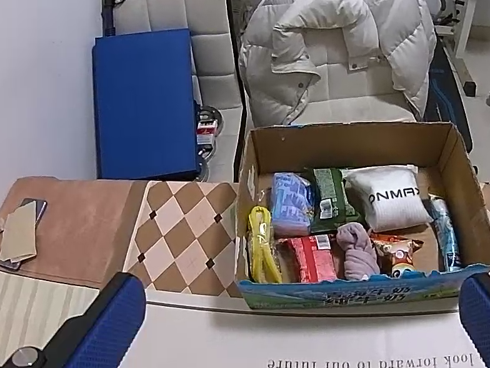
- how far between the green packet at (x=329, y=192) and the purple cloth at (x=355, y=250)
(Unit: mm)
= 95
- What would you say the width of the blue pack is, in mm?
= 67
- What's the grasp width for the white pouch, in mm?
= 100
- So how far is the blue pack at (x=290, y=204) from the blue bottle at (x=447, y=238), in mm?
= 235
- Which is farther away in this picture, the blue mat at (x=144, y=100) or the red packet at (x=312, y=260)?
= blue mat
